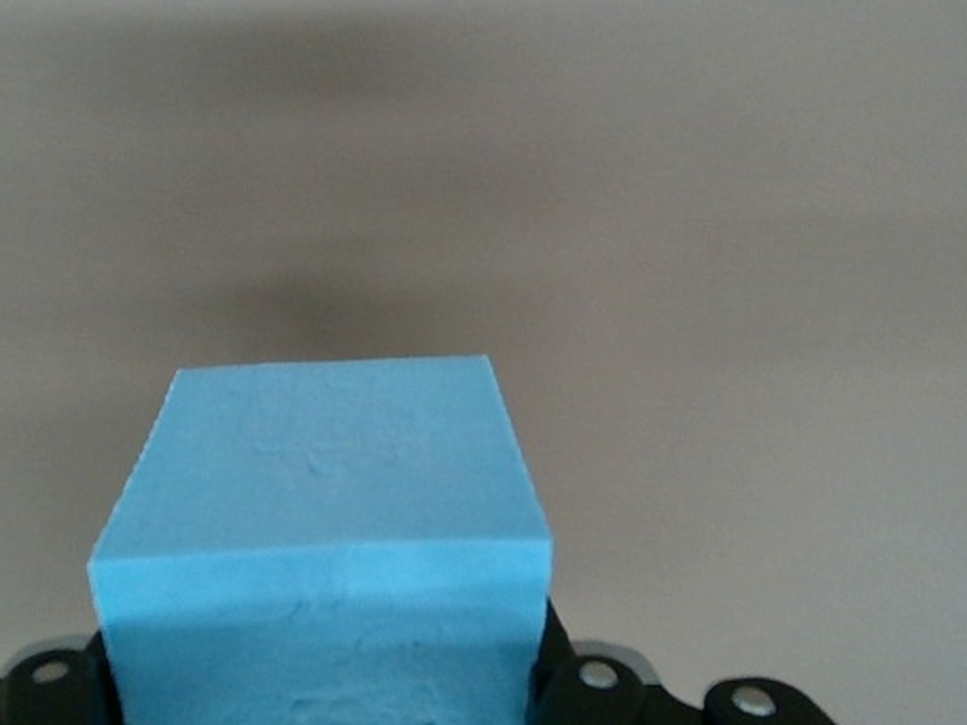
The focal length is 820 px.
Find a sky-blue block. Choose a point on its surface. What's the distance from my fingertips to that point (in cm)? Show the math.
Where the fingertips would meet: pixel (343, 589), depth ~ 16.4 cm
Sky-blue block: pixel (319, 567), depth ~ 10.9 cm
Ahead = object depth - fingertip depth = 10.9 - 16.4 = -5.5 cm
Right of the fingertips ~ 0.0 cm
Down from the fingertips ~ -2.4 cm
Straight-line distance = sqrt(ahead**2 + right**2 + down**2) = sqrt((-5.5)**2 + 0.0**2 + (-2.4)**2) = 6.0 cm
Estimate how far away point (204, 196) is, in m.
0.293
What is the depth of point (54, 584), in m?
0.362
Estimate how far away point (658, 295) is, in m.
0.325
